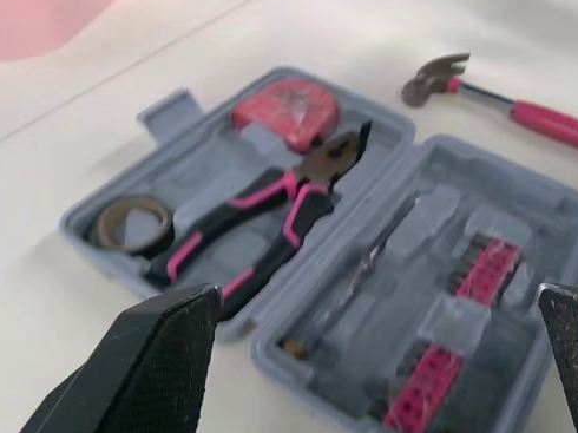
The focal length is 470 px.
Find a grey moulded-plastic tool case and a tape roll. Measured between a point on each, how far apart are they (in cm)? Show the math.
Grey moulded-plastic tool case: at (467, 208), depth ≈ 28.1 cm
Tape roll: at (113, 216), depth ≈ 25.8 cm
Difference across the image ≈ 20.4 cm
Depth difference = 28.1 - 25.8 = 2.3 cm
Straight-line distance = √(difference across the image² + depth difference²) = √(20.4² + 2.3²) = 20.5 cm
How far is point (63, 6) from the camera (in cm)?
36.3
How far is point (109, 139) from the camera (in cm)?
30.7
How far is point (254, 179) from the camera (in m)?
0.278
